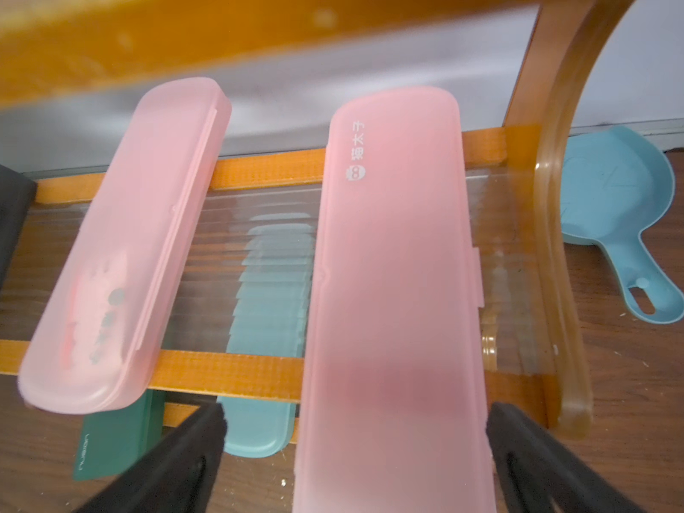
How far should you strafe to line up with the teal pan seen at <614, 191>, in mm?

264 mm right to line up with the teal pan seen at <614, 191>.

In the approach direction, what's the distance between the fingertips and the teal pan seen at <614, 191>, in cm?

21.9 cm ahead.

